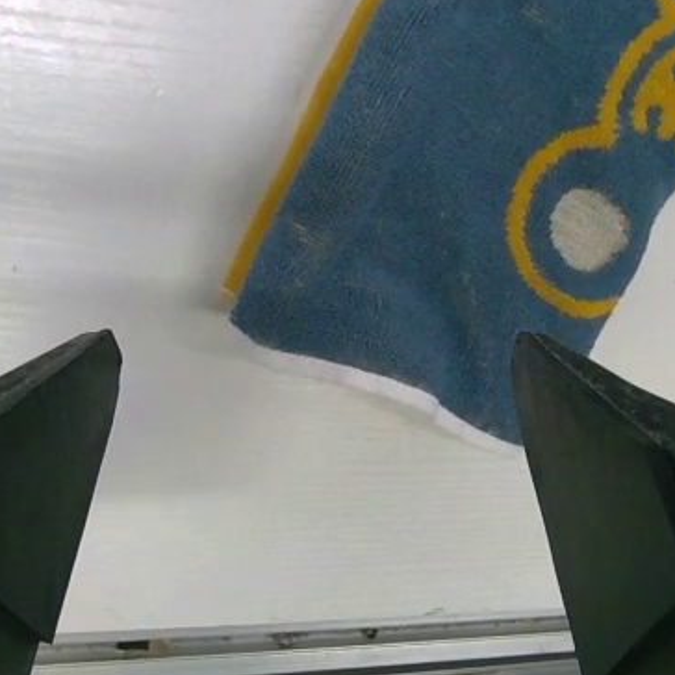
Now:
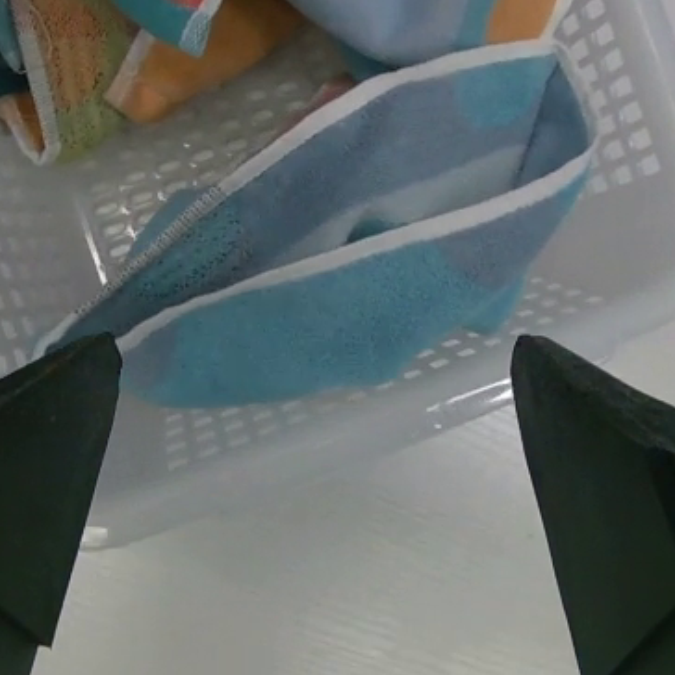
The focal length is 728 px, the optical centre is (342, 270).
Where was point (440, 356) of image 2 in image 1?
out of view
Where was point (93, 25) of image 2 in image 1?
out of view
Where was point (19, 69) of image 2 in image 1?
out of view
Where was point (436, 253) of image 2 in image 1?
out of view
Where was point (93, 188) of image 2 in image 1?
out of view
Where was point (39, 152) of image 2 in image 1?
out of view
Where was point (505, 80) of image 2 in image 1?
out of view
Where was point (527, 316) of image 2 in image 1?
out of view
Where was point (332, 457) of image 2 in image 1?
out of view
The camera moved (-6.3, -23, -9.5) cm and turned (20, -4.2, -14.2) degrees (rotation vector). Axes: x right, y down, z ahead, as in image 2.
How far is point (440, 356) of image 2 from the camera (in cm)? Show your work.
Same point in image 1: out of view, so can't triangulate
Depth ≈ 24.7 cm
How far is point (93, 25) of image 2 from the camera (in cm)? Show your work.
Same point in image 1: out of view, so can't triangulate
Depth ≈ 26.4 cm
